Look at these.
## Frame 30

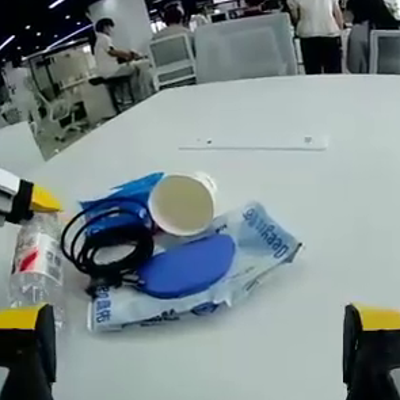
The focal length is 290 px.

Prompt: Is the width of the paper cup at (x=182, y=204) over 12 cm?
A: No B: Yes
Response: A

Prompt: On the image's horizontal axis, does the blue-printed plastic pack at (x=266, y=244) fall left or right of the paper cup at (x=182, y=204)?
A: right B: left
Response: A

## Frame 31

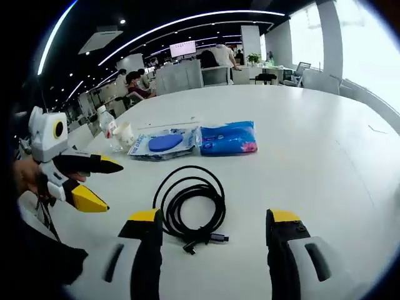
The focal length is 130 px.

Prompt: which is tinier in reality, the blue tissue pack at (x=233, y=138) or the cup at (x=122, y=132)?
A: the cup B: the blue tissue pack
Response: A

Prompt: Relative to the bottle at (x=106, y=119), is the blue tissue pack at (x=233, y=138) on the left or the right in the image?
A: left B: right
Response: B

